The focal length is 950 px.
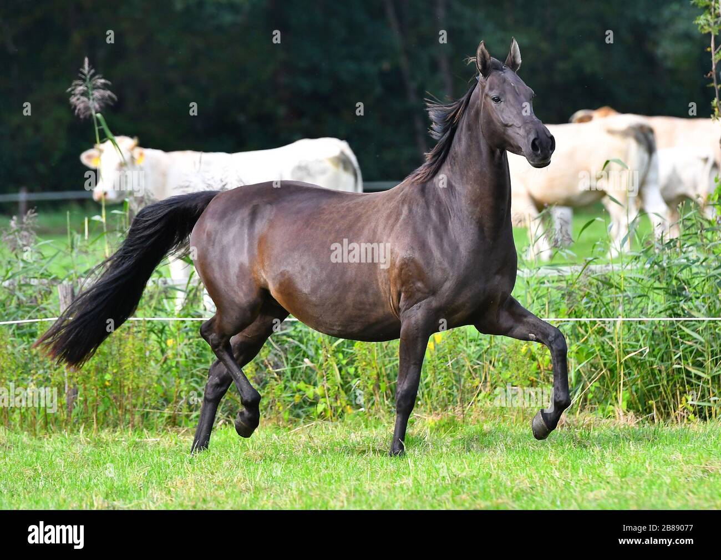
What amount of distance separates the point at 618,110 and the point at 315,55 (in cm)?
923

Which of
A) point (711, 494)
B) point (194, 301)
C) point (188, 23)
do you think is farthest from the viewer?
point (188, 23)

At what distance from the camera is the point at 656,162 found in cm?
1419

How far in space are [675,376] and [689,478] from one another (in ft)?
6.70

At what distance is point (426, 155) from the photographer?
5.48m

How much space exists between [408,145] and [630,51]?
25.6 ft

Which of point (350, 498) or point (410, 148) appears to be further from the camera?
point (410, 148)

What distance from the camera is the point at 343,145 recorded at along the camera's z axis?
40.7 ft

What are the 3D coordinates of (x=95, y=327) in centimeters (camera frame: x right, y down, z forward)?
(-167, 30, 601)

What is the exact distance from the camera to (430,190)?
5328mm

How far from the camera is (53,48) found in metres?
27.0

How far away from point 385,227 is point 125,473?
6.43ft

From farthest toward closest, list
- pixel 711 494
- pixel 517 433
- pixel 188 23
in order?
pixel 188 23 → pixel 517 433 → pixel 711 494

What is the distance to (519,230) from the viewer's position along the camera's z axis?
19875mm

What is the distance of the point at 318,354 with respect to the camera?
7027 mm

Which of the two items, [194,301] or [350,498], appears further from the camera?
[194,301]

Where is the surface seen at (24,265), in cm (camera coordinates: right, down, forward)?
(-266, -11, 755)

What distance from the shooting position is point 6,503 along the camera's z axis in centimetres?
459

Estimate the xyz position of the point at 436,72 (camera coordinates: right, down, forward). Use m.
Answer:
(2.28, -6.23, 28.75)

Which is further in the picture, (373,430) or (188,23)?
(188,23)

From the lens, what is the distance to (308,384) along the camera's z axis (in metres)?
6.94

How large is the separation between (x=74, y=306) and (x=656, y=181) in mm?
10342
